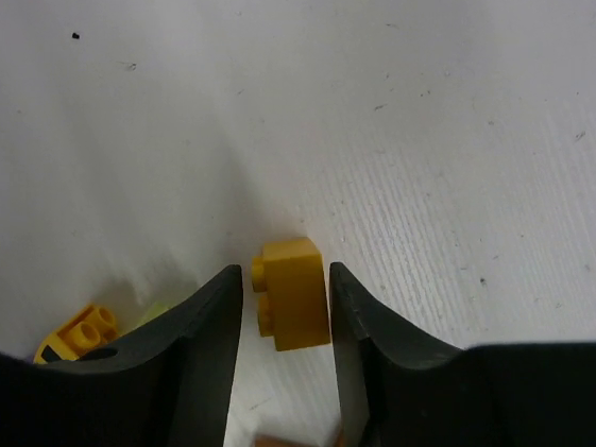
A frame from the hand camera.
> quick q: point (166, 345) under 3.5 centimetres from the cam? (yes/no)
no
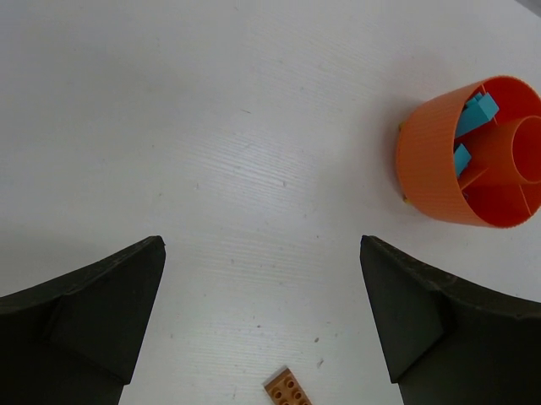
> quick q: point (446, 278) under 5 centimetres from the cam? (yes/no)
no
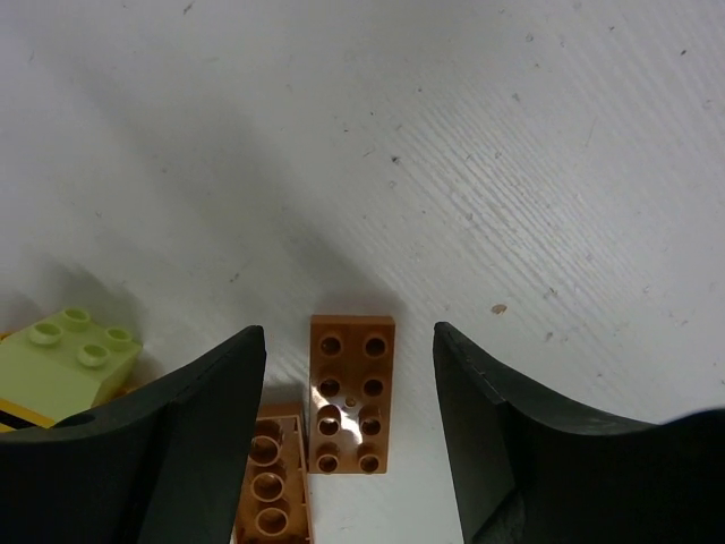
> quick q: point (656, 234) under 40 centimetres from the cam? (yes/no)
yes
